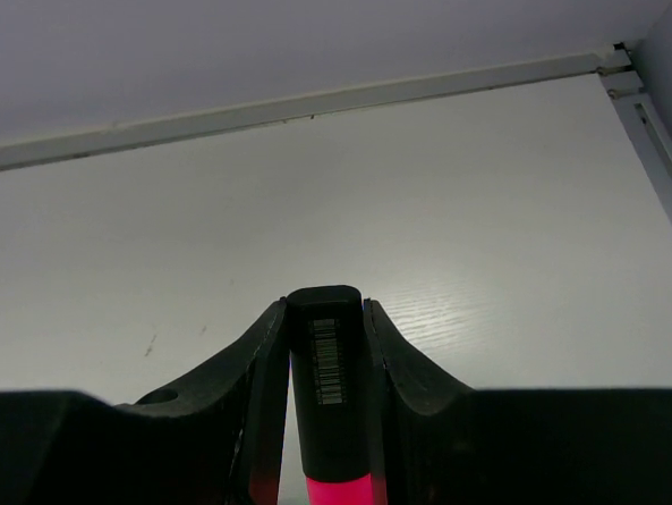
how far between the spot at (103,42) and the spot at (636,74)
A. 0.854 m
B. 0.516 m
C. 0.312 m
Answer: B.
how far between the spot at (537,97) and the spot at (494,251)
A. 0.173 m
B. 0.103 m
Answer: A.
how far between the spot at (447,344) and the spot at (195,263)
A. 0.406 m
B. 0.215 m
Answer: B.
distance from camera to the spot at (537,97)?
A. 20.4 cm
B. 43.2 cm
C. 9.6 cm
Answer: B.
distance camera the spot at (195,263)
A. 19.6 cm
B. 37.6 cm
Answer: B.
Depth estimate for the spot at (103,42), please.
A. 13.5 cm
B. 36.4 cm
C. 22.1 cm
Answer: B.
